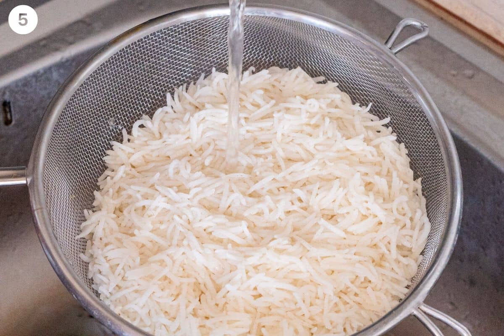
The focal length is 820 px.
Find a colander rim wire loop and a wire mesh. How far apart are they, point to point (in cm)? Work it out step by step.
Colander rim wire loop: pixel (410, 39), depth ≈ 39.4 cm
Wire mesh: pixel (185, 64), depth ≈ 43.0 cm
Gap across the image ≈ 11.0 cm
Depth gap = 43.0 − 39.4 = 3.6 cm
Total distance = √(gap across the image² + depth gap²) = √(11.0² + 3.6²) = 11.6 cm
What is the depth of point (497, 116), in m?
0.412
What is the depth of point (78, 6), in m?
0.436
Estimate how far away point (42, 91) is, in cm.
42.6
